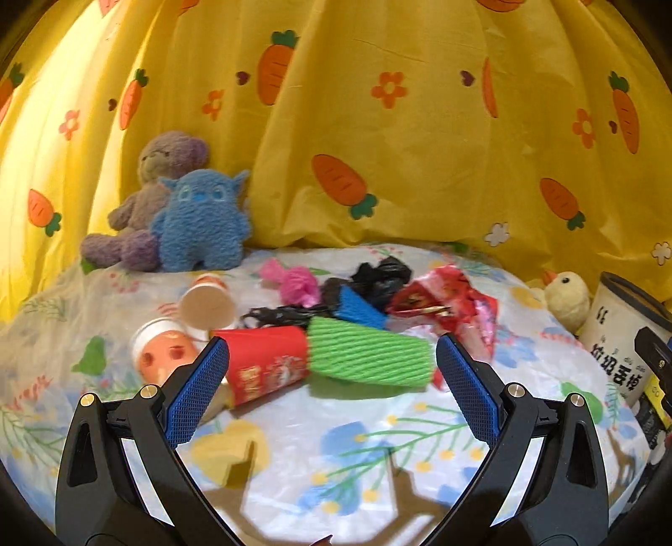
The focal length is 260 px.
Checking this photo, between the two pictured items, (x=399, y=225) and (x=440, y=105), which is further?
(x=399, y=225)

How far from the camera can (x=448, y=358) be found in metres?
0.096

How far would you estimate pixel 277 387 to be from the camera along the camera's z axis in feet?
0.654

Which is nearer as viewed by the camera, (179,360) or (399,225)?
(179,360)

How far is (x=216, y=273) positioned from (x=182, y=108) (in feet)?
1.502

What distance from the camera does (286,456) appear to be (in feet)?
0.504

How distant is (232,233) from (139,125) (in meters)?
0.448

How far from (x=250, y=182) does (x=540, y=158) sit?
0.675m

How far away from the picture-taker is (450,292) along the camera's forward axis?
0.259 meters

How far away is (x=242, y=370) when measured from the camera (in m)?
0.176

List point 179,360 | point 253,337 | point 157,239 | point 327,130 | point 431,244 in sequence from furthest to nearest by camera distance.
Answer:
point 431,244 → point 327,130 → point 157,239 → point 253,337 → point 179,360

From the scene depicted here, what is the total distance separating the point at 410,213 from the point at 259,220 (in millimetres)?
300

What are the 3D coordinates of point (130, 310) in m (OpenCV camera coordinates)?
(-0.300, 0.064, 0.288)

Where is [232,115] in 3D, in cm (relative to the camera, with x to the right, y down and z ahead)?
(-20.3, -30.8, 42.4)

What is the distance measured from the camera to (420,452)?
15.8 cm

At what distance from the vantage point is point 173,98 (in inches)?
17.77

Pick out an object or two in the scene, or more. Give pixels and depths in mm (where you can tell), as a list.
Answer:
- yellow duck plush [567, 294]
- yellow carrot curtain [420, 147]: 418 mm
- purple plush [155, 185]
- blue sleeve [357, 309]: 294 mm
- blue plush [201, 223]: 406 mm
- red paper cup [264, 361]: 189 mm

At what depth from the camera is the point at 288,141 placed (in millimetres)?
396
